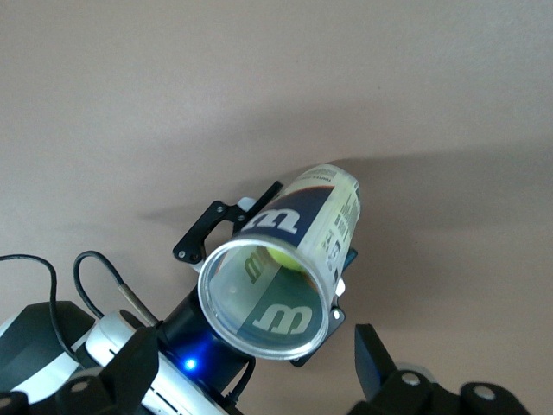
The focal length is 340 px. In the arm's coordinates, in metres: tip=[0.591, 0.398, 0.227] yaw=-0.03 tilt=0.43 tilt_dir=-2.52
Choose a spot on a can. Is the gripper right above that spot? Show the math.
Can: pixel (268, 284)
Where the gripper would land: (338, 191)
Gap right in the image ≈ -0.018 m
Gap up in the image ≈ -0.018 m
Image right, in the arm's axes = (cos(yaw), sin(yaw)) = (cos(-0.03), sin(-0.03)) = (1.000, -0.030)
Image up, in the arm's axes = (-sin(yaw), cos(yaw)) = (0.030, 1.000)
Move = gap right * image right + gap up * image up = -0.018 * (1.000, -0.030) + (-0.018) * (0.030, 1.000) = (-0.019, -0.017) m
New position = tip + move = (0.591, 0.398) + (-0.019, -0.017) = (0.572, 0.381) m
Distance to move = sqrt((-0.019)^2 + (-0.017)^2) = 0.025 m
Lined up (within 0.02 m)? 0.025 >= 0.02, so no
